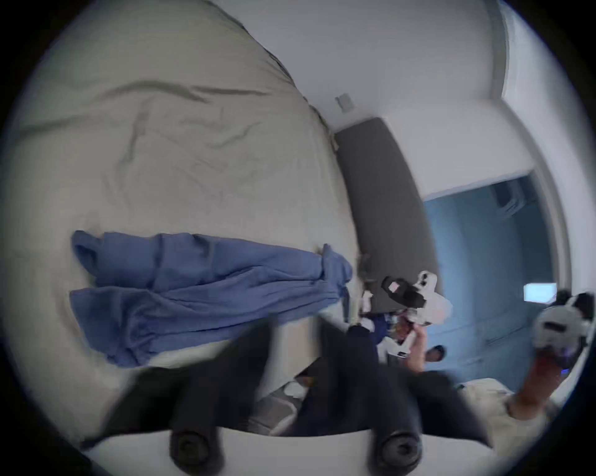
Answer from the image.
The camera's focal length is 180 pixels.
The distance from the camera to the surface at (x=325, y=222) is 660mm.
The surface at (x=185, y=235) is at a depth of 183mm.
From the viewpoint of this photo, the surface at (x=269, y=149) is 418mm away.
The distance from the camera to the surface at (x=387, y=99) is 1031mm.
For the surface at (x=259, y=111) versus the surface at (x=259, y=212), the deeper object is the surface at (x=259, y=111).
